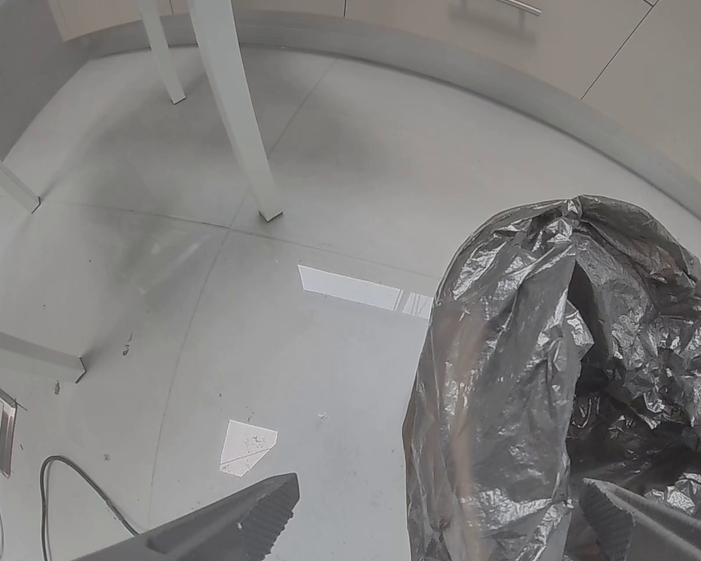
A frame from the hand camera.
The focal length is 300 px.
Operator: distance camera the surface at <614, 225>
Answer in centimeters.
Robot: 11.0
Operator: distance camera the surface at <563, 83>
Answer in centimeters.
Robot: 42.1
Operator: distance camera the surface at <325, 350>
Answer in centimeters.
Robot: 34.9
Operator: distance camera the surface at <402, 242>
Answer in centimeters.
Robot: 41.0
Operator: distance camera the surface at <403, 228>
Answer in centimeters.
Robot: 42.0
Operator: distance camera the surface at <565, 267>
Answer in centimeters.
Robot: 8.9
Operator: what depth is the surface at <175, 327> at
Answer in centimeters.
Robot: 36.2
